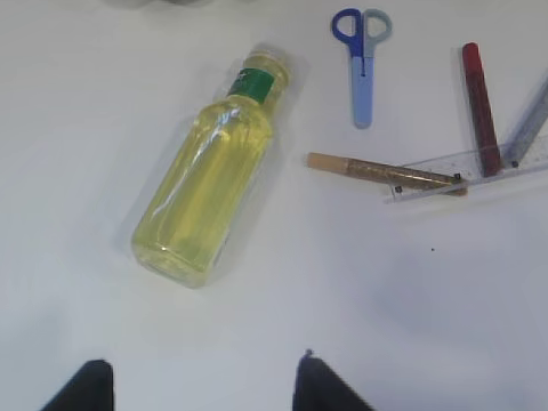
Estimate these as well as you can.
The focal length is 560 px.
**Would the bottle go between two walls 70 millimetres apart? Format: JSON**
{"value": true}

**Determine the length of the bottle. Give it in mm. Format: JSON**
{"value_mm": 194}

